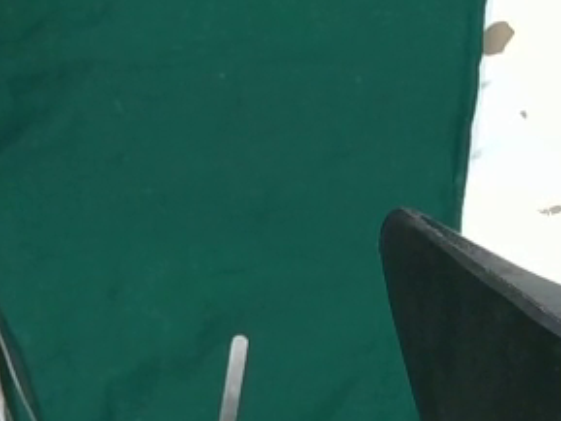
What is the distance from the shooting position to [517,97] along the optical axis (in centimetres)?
40.8

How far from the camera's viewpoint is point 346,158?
16.47 inches

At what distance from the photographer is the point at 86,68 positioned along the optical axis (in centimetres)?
41.0

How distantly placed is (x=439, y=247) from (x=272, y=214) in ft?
1.011

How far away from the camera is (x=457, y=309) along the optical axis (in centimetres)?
11.7

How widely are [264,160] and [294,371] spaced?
12.7 centimetres

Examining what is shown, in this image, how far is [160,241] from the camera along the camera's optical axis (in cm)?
43.9

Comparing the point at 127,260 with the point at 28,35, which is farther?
the point at 127,260

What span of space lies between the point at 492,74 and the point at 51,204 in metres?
0.252

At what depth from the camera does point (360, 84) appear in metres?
0.406

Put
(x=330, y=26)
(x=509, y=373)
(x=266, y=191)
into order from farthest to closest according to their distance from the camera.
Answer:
(x=266, y=191)
(x=330, y=26)
(x=509, y=373)

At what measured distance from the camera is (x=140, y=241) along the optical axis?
0.439 m

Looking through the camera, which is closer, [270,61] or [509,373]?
[509,373]

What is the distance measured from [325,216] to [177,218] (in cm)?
8.2

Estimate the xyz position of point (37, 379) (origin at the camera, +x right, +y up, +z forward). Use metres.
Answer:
(-0.151, -0.105, 0.470)

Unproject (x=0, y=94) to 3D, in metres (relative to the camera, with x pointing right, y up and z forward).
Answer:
(-0.159, 0.066, 0.416)

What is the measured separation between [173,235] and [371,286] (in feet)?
0.373

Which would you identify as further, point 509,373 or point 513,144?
point 513,144

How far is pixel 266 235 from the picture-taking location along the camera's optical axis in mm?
434

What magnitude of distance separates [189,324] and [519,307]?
0.369 meters

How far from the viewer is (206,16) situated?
0.398 m

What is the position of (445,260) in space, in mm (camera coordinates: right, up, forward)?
(24, -7, 121)

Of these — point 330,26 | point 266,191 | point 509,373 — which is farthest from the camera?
point 266,191
